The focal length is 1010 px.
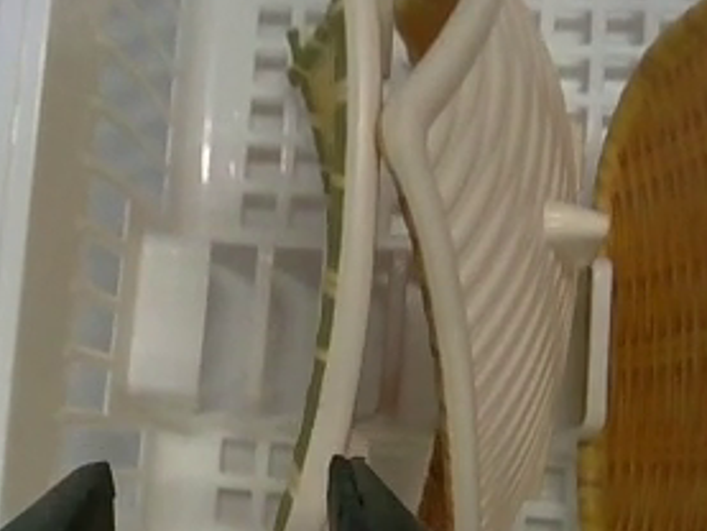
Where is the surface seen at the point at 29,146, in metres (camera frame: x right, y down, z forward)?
(-0.091, -0.033, 0.278)

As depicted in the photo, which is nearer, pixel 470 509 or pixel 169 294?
pixel 470 509

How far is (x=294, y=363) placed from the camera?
367 millimetres

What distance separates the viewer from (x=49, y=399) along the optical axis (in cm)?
28.7

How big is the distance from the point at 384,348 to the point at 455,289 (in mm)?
183

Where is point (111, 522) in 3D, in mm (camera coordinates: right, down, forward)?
(-34, 36, 138)

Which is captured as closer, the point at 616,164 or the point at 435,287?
the point at 435,287

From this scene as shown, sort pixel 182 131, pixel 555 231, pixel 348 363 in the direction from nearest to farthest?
pixel 348 363 → pixel 555 231 → pixel 182 131

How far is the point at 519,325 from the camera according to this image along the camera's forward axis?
213mm

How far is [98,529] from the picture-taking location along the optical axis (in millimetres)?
127

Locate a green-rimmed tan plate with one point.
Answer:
(322, 113)

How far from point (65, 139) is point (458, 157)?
0.478 feet

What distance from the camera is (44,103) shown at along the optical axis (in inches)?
11.11

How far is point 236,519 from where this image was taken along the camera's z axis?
393 millimetres

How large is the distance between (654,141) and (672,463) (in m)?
0.105

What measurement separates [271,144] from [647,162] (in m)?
0.144

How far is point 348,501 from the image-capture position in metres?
0.124

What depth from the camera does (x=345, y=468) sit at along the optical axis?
0.138 m
